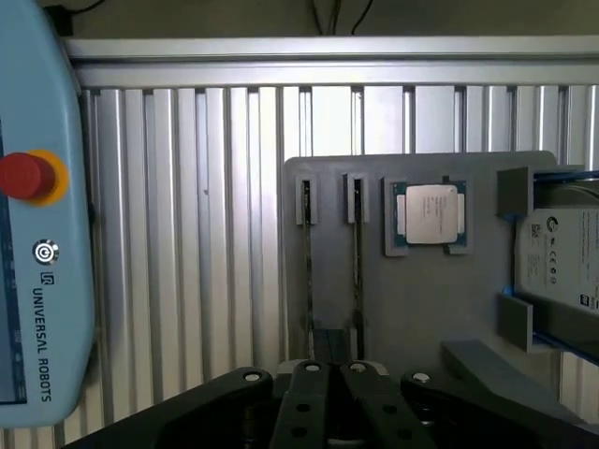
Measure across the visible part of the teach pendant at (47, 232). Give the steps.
Real size ~ 27.6 cm
Opposite edges: (47, 21), (47, 425)
Size in pixels = 425 - 21 = 404 px
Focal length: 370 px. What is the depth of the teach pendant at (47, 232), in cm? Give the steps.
Distance = focal length * real size / size in pixels = 370 * 27.6 / 404 = 25.3 cm
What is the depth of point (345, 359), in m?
0.121
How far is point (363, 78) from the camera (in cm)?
28.2
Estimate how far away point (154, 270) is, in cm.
29.0
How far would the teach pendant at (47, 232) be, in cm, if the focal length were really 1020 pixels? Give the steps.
Distance = focal length * real size / size in pixels = 1020 * 27.6 / 404 = 69.7 cm
